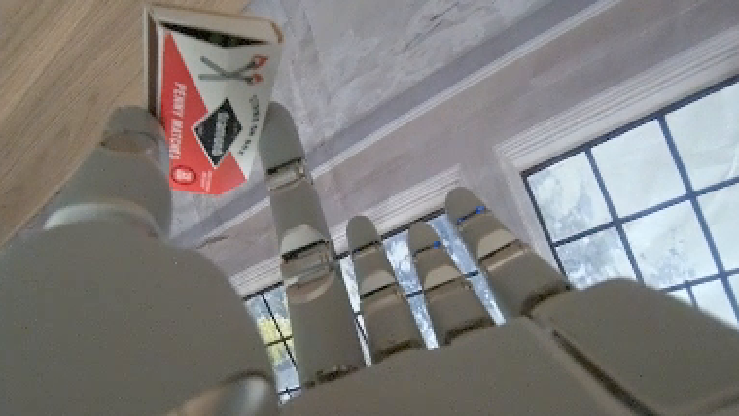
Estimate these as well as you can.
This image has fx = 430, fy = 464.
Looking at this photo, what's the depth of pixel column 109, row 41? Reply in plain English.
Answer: I'd say 17.8 inches.
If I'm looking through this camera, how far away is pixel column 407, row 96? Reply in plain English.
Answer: Roughly 17.8 inches from the viewpoint.
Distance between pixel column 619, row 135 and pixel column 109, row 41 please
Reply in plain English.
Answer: Just about 19.7 inches.
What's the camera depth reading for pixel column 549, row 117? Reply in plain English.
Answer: 16.0 inches or so.
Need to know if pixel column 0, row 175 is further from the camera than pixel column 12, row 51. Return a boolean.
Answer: true
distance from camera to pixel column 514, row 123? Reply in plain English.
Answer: Looks like 16.4 inches.
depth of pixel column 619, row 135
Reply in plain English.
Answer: Its depth is about 15.3 inches.
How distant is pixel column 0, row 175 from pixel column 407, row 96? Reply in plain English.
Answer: My estimate is 22.1 inches.
